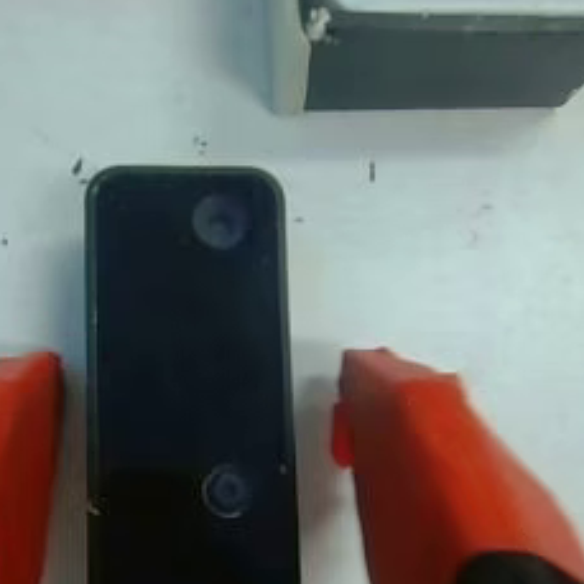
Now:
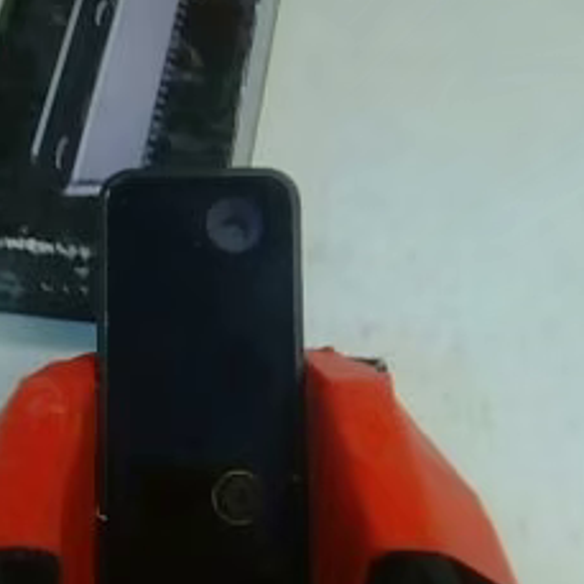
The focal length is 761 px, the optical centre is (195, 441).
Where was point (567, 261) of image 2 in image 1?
out of view
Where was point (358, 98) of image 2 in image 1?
out of view
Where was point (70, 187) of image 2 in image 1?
out of view
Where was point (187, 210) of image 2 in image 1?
moved
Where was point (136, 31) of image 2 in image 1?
out of view
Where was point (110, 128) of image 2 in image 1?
out of view
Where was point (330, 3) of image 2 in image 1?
out of view
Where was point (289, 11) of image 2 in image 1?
out of view
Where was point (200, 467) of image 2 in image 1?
moved
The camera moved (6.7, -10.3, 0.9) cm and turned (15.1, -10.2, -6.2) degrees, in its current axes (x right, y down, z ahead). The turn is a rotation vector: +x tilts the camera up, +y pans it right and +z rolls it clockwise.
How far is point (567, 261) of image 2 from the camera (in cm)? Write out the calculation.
Match in image 1: out of view, so can't triangulate
Estimated depth ≈ 15.0 cm
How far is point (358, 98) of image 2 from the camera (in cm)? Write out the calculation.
Match in image 1: out of view, so can't triangulate
Estimated depth ≈ 17.1 cm
